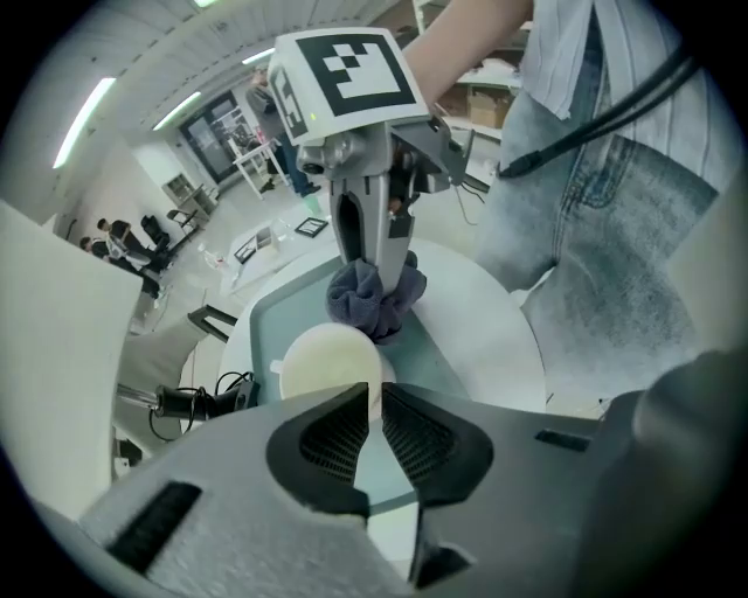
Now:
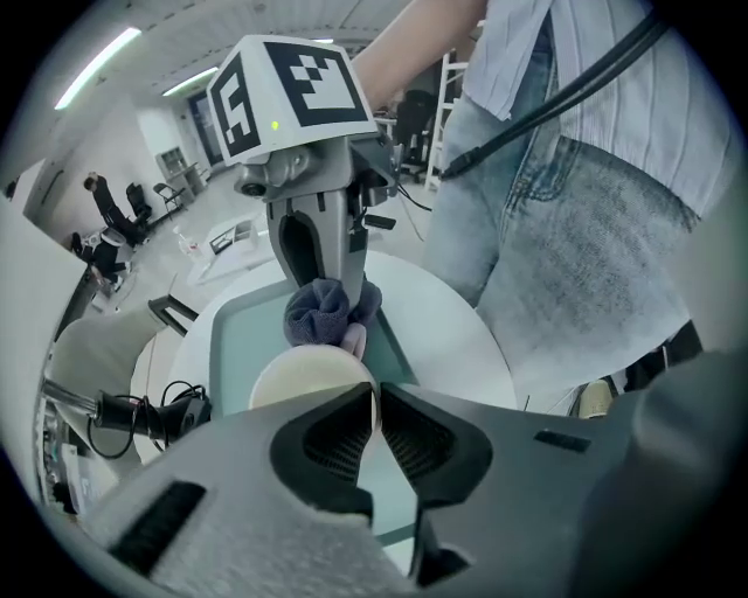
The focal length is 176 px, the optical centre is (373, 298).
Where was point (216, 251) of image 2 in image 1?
[242, 261]
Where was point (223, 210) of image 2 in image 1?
[239, 223]
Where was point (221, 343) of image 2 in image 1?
[261, 335]
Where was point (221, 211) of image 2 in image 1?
[237, 225]
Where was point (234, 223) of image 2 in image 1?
[253, 233]
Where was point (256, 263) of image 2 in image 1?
[281, 265]
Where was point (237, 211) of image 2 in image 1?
[252, 222]
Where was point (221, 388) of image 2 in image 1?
[264, 373]
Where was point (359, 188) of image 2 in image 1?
moved
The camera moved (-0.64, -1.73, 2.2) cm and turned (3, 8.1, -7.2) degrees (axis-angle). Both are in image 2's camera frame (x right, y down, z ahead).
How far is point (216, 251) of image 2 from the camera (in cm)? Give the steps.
Match in image 1: (242, 261)
Lens distortion: too large to triangulate
Depth by eye ≈ 67.1 cm
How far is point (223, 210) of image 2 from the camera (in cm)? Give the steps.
Match in image 1: (239, 223)
Lens distortion: too large to triangulate
Depth by eye ≈ 194.7 cm
